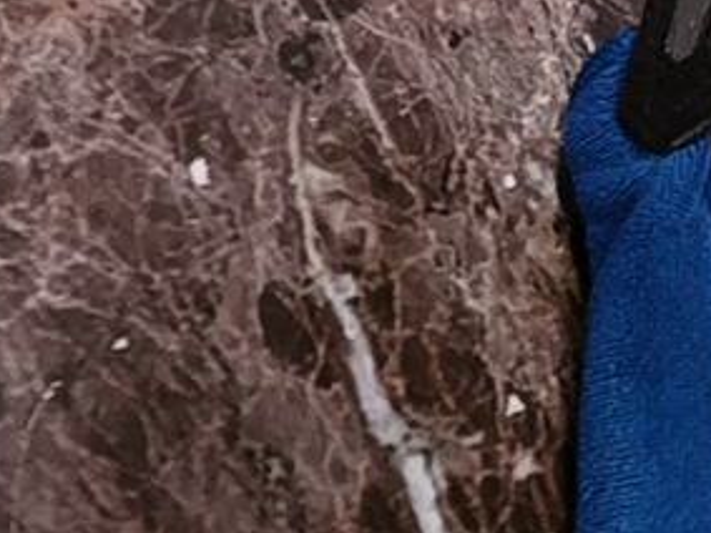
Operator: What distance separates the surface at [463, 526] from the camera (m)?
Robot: 0.143 metres.
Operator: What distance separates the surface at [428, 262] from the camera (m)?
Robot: 0.160 metres.
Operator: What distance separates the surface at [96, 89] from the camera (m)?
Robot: 0.148 metres.
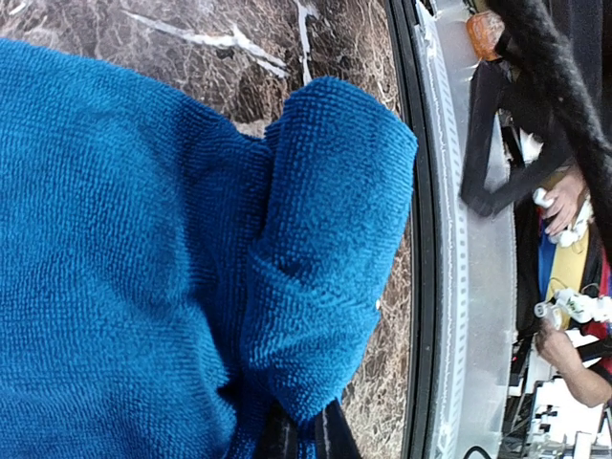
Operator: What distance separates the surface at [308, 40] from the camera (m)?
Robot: 0.144 metres.
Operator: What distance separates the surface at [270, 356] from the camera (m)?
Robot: 0.074 metres.
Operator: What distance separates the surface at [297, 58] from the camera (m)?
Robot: 0.137 metres.
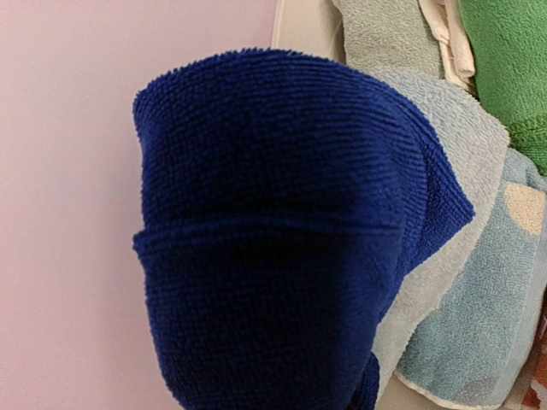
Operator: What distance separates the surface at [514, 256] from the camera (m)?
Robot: 0.101 metres.
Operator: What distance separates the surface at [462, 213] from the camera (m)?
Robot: 0.082 metres.
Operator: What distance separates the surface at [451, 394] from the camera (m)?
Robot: 0.119 metres.
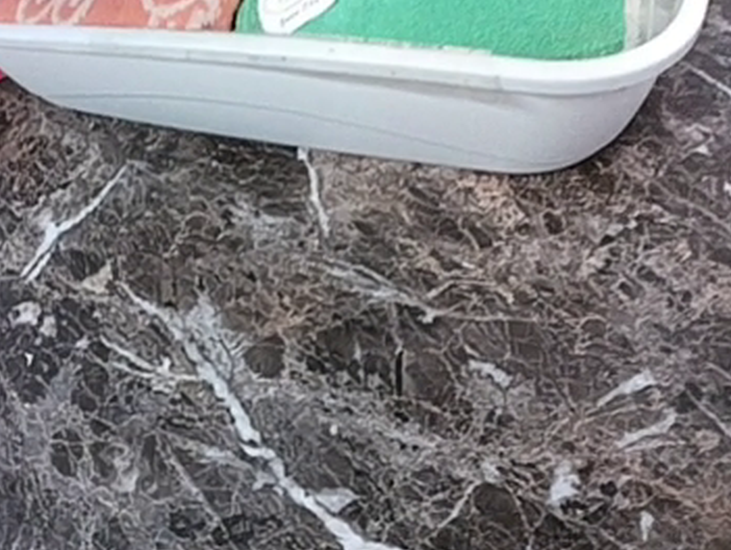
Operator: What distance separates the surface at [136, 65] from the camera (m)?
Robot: 0.257 metres.
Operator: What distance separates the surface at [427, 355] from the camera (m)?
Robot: 0.251 metres.
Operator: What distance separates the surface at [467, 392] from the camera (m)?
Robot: 0.242 metres.
